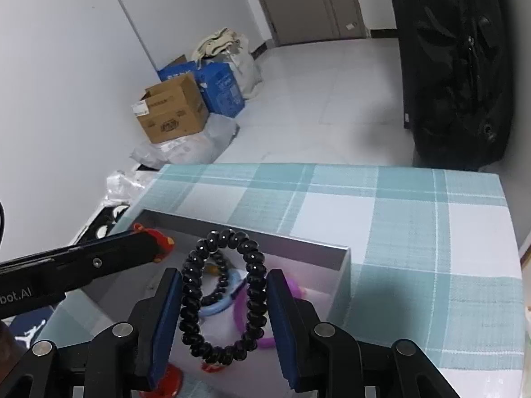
Input: Measured side to side, is the box near [171, 110] larger than 50cm? Return a boolean.
Output: False
